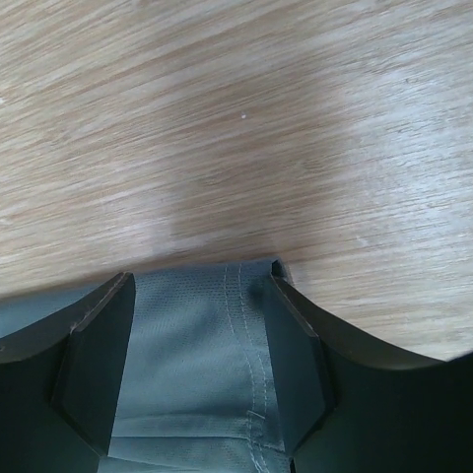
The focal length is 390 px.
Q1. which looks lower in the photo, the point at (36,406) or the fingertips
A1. the point at (36,406)

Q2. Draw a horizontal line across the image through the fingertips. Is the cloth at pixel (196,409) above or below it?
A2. below

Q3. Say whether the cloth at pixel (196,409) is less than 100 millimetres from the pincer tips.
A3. yes

